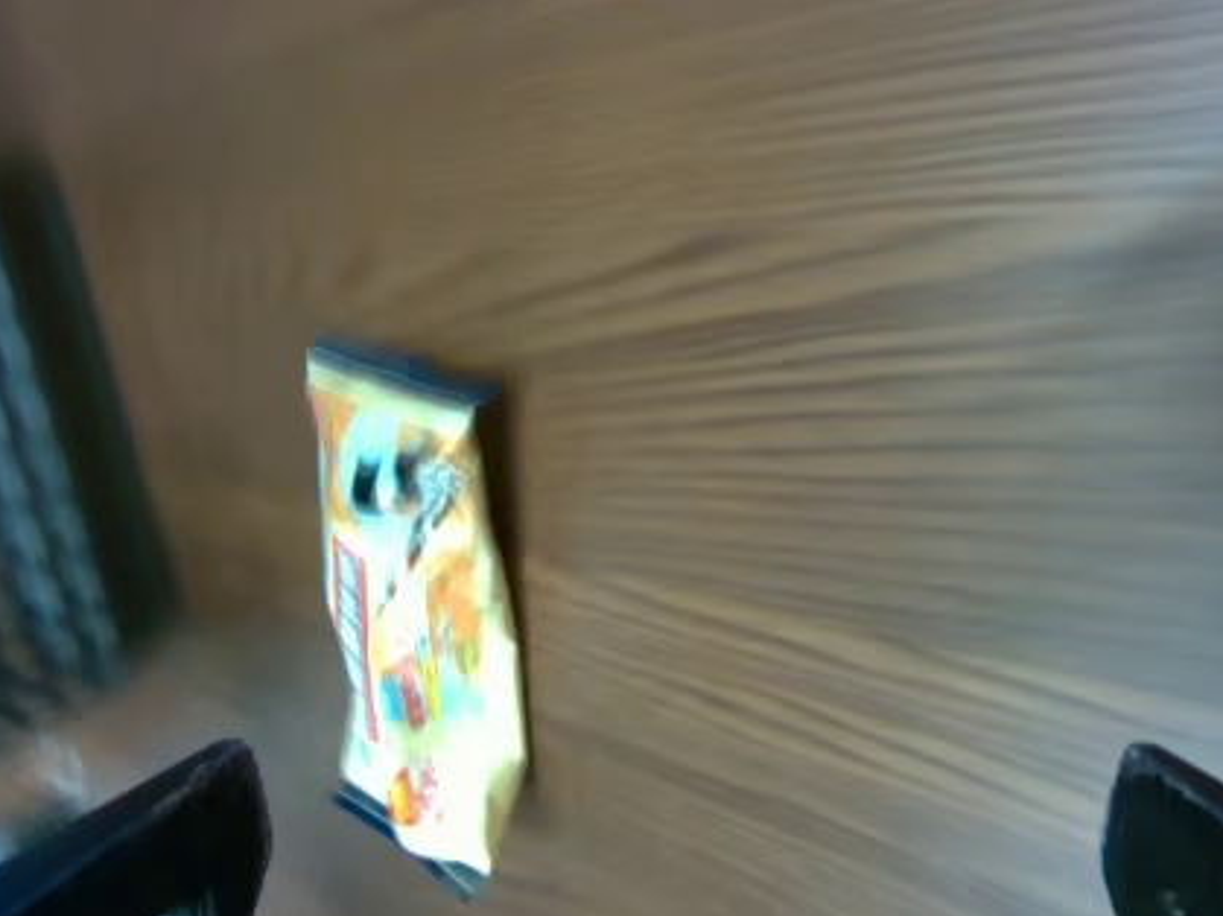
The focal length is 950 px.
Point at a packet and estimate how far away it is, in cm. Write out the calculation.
Position in the image: (433, 759)
Edges: (401, 357), (437, 875)
Apparent size = sqrt((437 - 401)^2 + (875 - 357)^2) = 519 px
Physical size: about 21.6 cm
Depth = focal length * physical size / apparent size = 950 * 21.6 / 519 = 39.5 cm
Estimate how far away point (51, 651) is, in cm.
55.7
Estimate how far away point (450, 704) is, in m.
0.389
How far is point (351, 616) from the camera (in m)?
0.389
